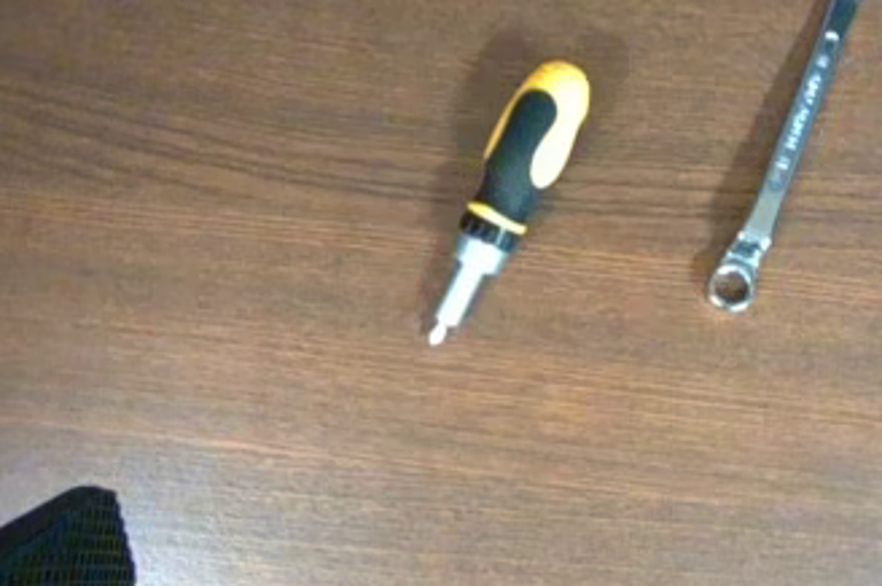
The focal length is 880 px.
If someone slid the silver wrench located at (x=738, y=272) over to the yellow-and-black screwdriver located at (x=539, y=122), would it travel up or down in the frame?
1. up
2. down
1
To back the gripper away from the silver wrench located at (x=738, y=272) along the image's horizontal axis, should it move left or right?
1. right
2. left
2
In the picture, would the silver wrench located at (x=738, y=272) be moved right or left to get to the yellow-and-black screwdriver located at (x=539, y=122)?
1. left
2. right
1
